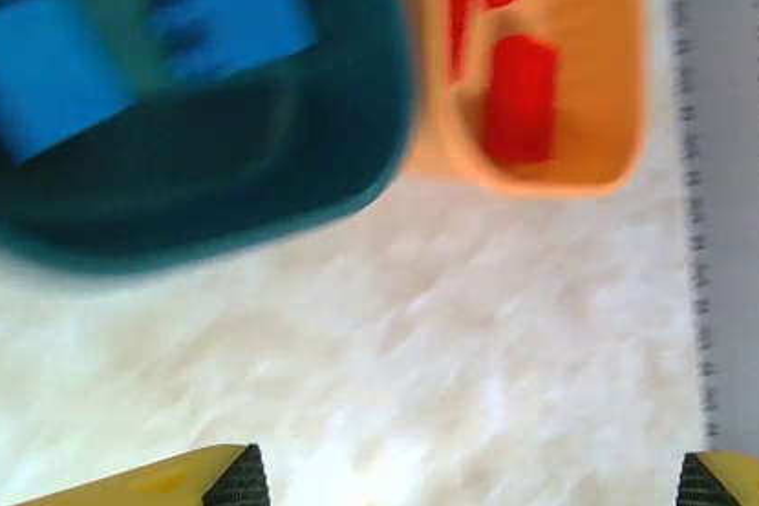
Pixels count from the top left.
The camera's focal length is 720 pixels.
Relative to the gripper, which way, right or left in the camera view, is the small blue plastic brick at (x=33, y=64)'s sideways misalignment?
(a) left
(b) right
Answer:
(a) left
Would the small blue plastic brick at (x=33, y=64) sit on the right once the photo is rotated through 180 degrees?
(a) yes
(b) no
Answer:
(a) yes
